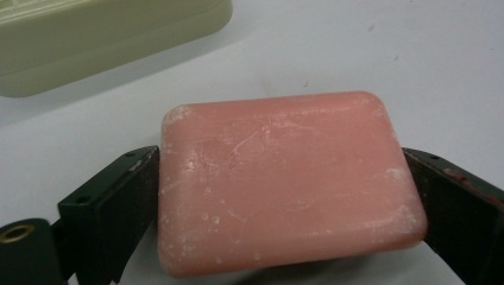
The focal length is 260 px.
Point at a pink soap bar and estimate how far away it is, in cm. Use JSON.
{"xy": [288, 190], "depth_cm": 6.6}
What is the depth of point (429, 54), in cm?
13.3
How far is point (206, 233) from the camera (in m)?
0.06
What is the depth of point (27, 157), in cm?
10.4
